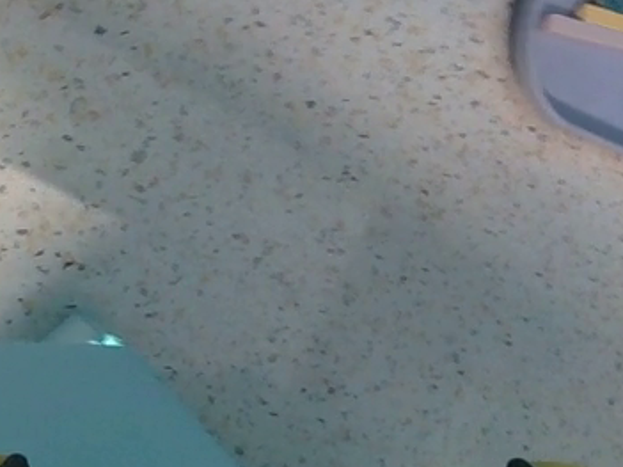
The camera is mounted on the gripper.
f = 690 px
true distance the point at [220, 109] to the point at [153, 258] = 0.05 metres.
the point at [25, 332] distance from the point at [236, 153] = 0.09 metres.
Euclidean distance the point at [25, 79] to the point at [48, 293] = 0.06 metres.
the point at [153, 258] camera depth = 0.22 metres.
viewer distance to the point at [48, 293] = 0.20 metres.
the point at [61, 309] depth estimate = 0.21 metres.
